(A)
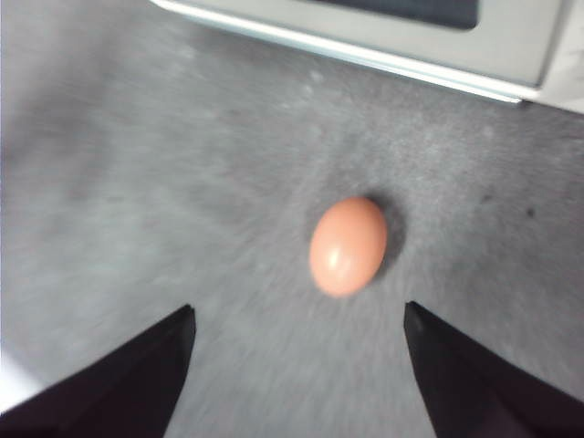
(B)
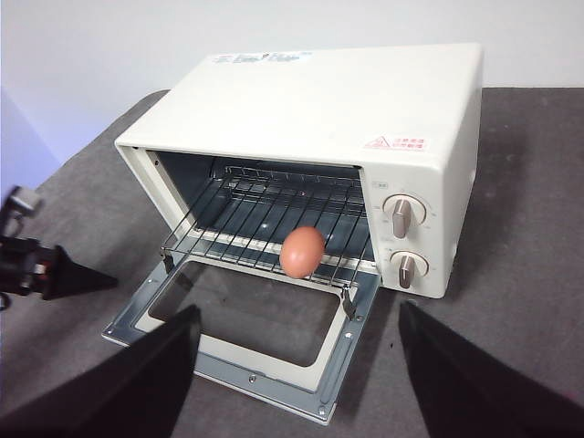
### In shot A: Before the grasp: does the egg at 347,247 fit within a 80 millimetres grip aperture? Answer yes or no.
Yes

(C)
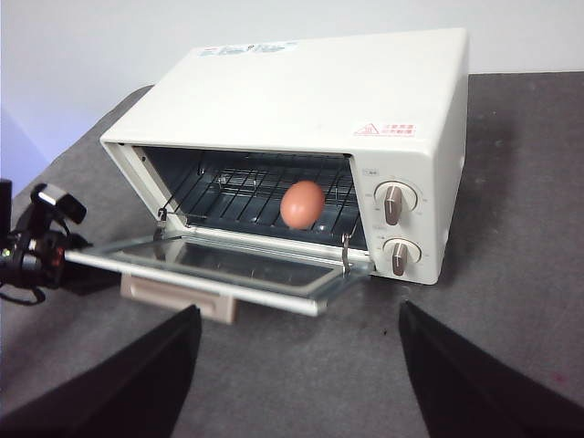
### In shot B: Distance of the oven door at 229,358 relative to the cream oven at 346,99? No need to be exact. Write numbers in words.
Two hundred ninety-nine millimetres

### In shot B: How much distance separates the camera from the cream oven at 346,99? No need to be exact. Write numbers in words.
Four hundred five millimetres

